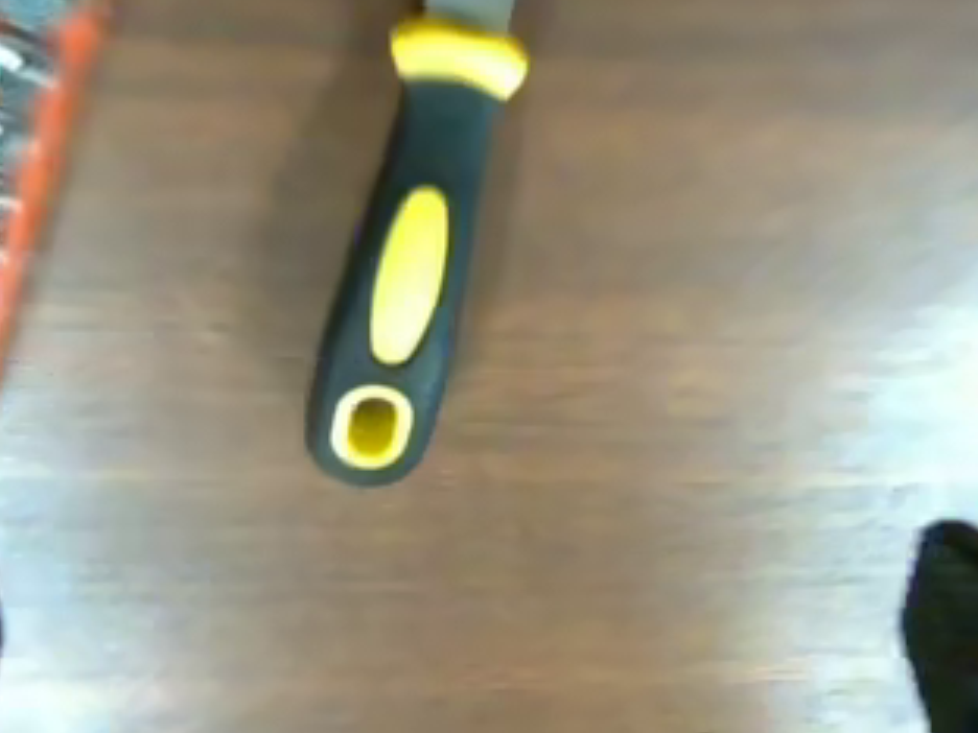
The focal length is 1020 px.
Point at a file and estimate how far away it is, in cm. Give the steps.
Pixel: (427, 252)
Endpoints: (392, 51), (523, 82)
Span in pixels = sqrt((523 - 392)**2 + (82 - 51)**2) = 135 px
Actual span ~ 2.5 cm
Distance from the camera = focal length * actual span / span in pixels = 1020 * 2.5 / 135 = 18.9 cm
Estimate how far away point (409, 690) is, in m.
0.281
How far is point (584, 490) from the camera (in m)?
0.252
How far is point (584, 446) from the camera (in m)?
0.246
